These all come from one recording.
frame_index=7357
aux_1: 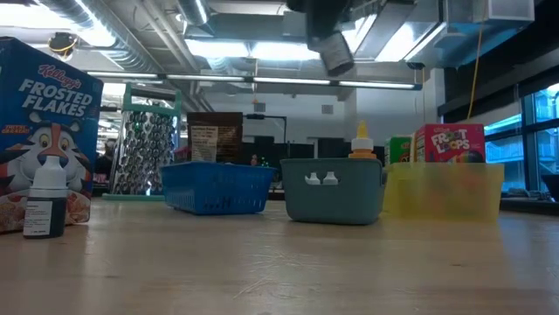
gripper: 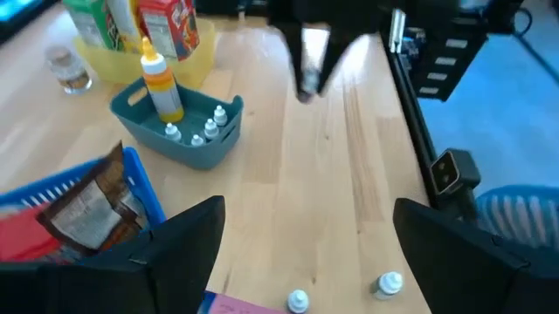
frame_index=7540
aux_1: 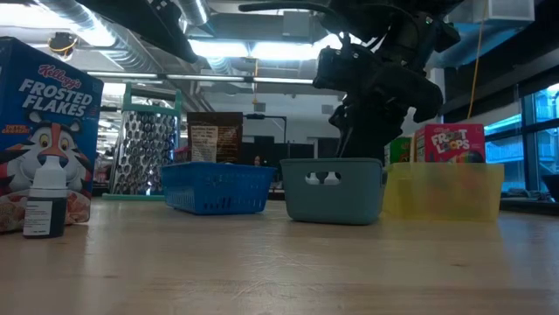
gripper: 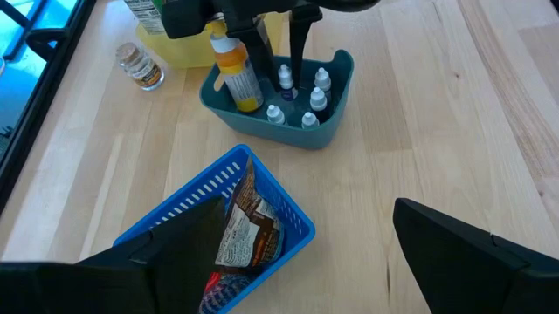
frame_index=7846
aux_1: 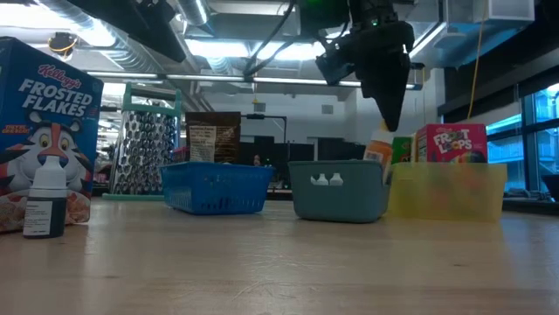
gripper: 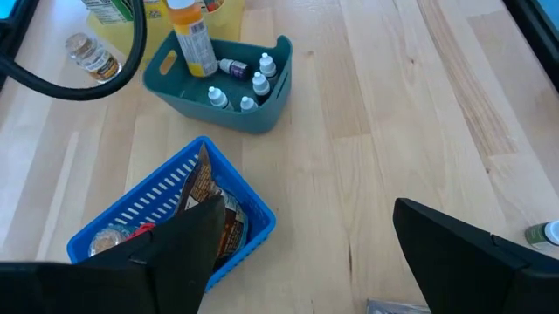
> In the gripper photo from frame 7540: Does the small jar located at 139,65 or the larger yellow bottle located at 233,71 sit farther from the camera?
small jar
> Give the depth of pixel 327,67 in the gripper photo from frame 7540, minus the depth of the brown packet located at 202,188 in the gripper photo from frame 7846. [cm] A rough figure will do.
10
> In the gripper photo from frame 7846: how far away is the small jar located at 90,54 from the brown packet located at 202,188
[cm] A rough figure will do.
29
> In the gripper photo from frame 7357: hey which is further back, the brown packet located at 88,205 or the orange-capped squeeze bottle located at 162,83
orange-capped squeeze bottle
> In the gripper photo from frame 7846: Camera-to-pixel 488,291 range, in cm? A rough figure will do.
6
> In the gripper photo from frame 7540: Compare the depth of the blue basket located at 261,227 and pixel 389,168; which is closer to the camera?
blue basket located at 261,227
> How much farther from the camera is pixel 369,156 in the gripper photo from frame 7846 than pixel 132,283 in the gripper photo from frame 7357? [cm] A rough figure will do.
24
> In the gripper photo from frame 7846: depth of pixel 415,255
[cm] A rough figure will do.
9
